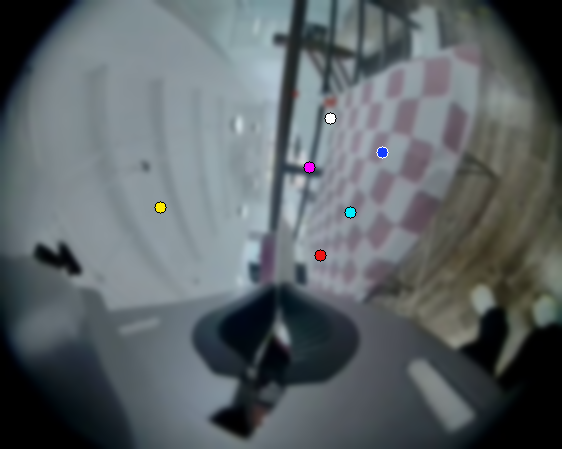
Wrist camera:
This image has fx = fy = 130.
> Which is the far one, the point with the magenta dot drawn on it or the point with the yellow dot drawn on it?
the point with the yellow dot drawn on it
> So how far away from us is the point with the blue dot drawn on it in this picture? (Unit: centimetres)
28.3 centimetres
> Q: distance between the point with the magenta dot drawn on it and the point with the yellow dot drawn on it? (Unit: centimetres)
356.2 centimetres
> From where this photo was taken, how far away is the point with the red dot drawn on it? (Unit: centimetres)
70.4 centimetres
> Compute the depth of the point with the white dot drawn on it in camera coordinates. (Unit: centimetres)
68.5 centimetres
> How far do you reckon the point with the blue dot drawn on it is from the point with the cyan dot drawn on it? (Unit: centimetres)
22.6 centimetres
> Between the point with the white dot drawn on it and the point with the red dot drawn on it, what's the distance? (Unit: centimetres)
84.4 centimetres
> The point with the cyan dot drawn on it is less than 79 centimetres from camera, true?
yes
